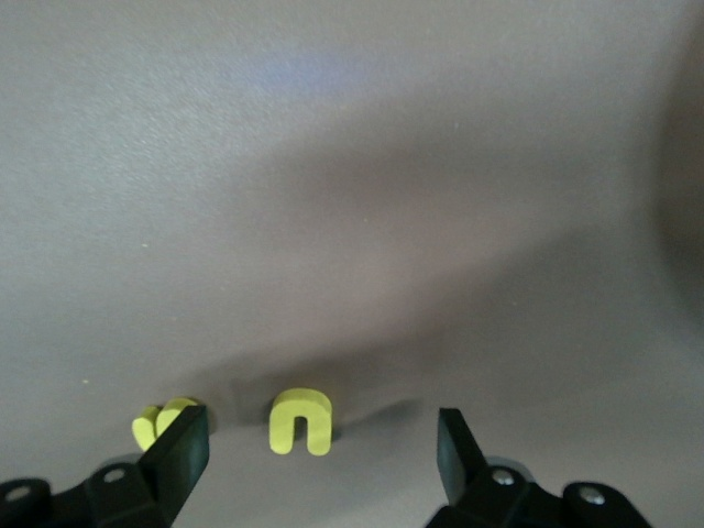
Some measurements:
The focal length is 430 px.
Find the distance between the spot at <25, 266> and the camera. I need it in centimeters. 15
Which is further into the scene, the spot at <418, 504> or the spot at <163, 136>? spot at <418, 504>
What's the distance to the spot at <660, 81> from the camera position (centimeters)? 13
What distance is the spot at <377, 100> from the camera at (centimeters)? 14
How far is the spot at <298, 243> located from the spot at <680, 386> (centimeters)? 16
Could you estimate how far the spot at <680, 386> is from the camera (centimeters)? 16
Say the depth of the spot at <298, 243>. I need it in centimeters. 15
